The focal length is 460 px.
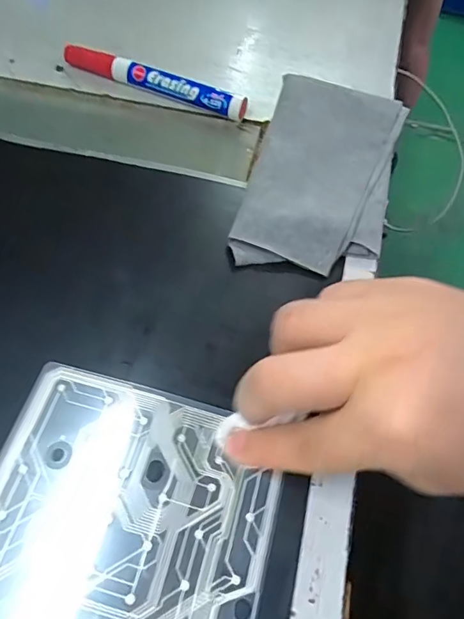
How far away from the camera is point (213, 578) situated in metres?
0.18

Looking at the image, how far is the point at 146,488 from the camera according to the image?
19.8 cm

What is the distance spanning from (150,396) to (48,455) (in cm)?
5.0

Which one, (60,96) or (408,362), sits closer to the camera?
(408,362)

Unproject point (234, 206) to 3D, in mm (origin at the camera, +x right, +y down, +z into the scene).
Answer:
(1, -64, 286)

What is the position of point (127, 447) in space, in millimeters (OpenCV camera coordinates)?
(-46, 61, 205)

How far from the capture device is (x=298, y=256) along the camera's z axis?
0.840ft

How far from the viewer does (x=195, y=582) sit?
7.24 inches

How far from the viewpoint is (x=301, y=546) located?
0.19m

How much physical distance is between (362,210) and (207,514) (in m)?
0.18

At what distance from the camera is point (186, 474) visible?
203 mm

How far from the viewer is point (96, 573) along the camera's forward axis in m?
0.18

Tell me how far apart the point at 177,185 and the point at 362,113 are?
127mm

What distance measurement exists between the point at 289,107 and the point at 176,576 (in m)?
0.27

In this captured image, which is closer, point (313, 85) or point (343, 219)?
point (343, 219)

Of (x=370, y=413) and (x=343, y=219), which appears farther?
(x=343, y=219)

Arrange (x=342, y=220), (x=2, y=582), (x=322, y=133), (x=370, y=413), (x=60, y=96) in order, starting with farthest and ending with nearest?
(x=60, y=96)
(x=322, y=133)
(x=342, y=220)
(x=2, y=582)
(x=370, y=413)

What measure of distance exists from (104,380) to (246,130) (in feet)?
0.64

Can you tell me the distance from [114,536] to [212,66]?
1.531ft

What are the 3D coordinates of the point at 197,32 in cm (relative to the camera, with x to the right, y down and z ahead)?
(-3.4, -27.8, 46.5)

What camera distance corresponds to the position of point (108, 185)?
294 millimetres

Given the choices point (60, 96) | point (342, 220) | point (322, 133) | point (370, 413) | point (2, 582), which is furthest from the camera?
point (60, 96)

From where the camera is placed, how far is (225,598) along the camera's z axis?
0.18 metres
